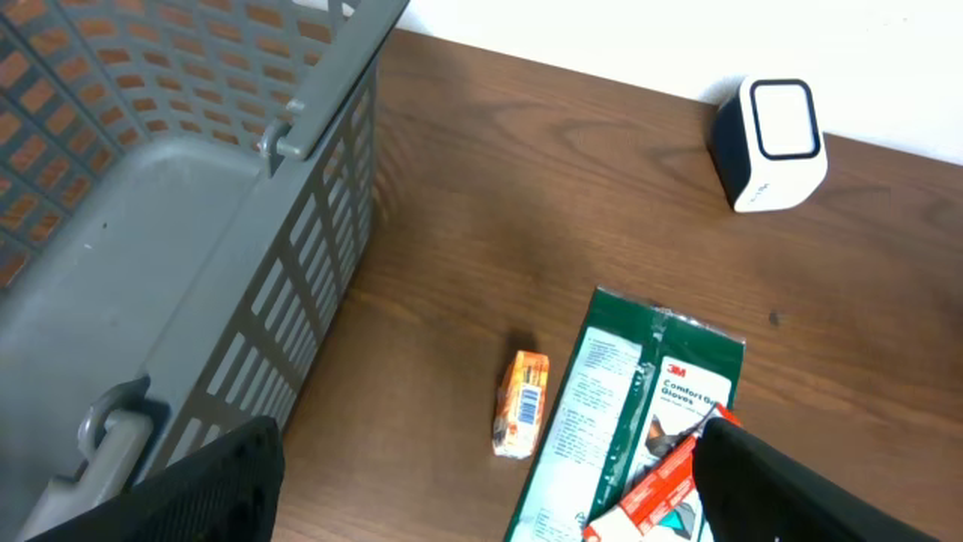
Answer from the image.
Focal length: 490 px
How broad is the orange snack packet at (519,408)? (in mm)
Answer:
35 millimeters
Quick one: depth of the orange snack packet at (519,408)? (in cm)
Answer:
36 centimeters
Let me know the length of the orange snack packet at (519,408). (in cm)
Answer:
8 centimeters
